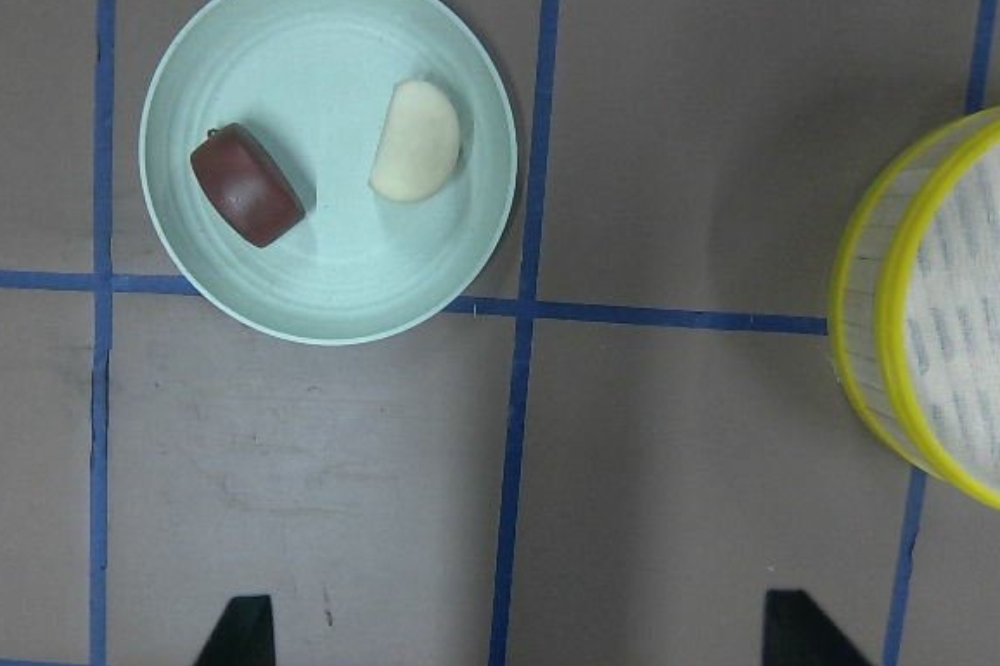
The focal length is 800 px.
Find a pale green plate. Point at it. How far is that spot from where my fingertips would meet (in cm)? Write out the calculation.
Where the fingertips would meet: at (512, 611), depth ≈ 16.0 cm
Pale green plate: at (298, 54), depth ≈ 44.1 cm
Forward = object depth - fingertip depth = 44.1 - 16.0 = 28.1 cm
Right of the fingertips ≈ -9.8 cm
Down from the fingertips ≈ -20.5 cm
Total distance = √(forward² + right² + down²) = √(28.1² + (-9.8)² + (-20.5)²) = 36.1 cm
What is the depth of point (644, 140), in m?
0.452
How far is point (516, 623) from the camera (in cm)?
48.7
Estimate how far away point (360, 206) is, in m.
0.453
